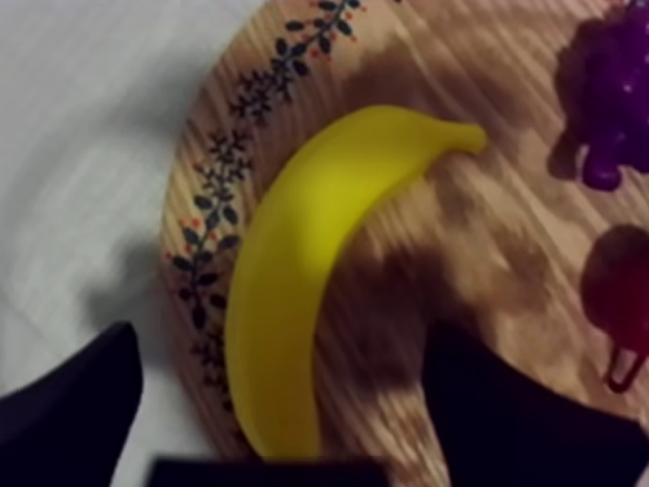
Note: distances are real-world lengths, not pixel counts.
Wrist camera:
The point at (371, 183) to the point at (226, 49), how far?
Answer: around 80 millimeters
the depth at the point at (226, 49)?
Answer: around 183 millimeters
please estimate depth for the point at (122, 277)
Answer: around 196 millimeters
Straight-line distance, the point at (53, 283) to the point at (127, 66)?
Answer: around 100 millimeters
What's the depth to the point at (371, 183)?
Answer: around 161 millimeters
